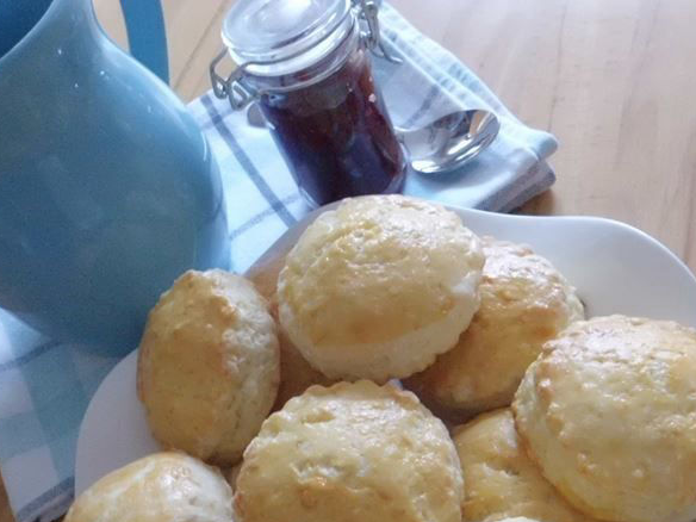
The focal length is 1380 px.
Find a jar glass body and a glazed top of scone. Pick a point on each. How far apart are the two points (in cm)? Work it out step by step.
Jar glass body: pixel (333, 123), depth: about 51.5 cm
Glazed top of scone: pixel (635, 416), depth: about 40.3 cm
Difference across the image: about 14.2 cm
Depth difference = 51.5 - 40.3 = 11.2 cm
Total distance = sqrt(difference across the image^2 + depth difference^2) = sqrt(14.2^2 + 11.2^2) = 18.1 cm
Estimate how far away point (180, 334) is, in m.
0.461
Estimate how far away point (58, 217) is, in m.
0.453
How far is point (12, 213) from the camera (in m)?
0.446
